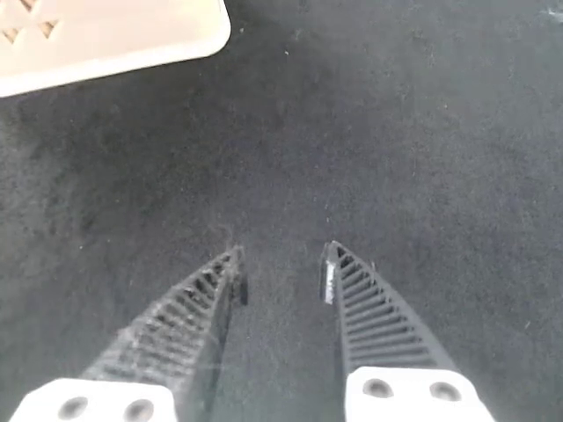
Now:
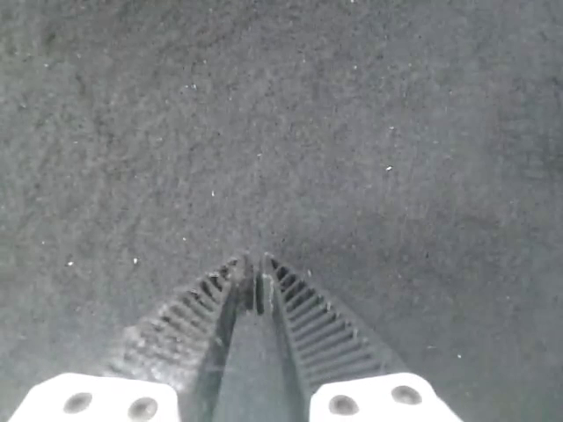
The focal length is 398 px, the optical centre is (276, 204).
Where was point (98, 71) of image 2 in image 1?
[123, 255]
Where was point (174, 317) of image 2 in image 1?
on the gripper
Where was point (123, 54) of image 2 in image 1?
[146, 244]
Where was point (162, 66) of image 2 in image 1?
[176, 258]
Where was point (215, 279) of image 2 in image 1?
on the gripper
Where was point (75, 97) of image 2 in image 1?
[99, 274]
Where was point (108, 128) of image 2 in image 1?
[122, 304]
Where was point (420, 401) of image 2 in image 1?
on the gripper
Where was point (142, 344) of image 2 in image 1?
on the gripper
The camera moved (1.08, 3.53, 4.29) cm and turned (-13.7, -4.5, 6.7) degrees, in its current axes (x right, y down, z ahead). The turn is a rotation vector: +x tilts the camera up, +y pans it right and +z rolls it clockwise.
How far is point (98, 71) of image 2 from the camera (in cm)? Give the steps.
Same point in image 1: (123, 255)
Lens distortion: small
With the camera's turn undone = (123, 255) rotated by (13.7, 4.5, -6.7) degrees = (160, 175)
Parallax in y = 175 - 71 = 104 px
Pixels from centre = 175 - 204 = -29 px
Depth = (focal length × move down - pixels from centre × move ahead) / parallax = (398 × 3.53 - (-29) × 4.29) / 104 = (1404.94 - (-124.41)) / 104 = 1529.35 / 104 = 14.7 cm
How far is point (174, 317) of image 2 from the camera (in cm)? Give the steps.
Same point in image 1: it moves with the camera, so can't triangulate
Depth by eye ≈ 9.8 cm
